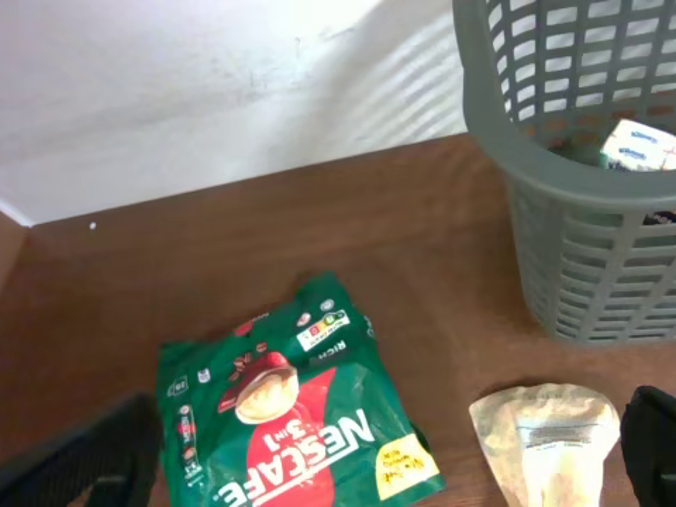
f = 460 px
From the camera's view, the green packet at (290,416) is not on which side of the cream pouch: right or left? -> Right.
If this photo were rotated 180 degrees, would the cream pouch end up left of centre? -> Yes.
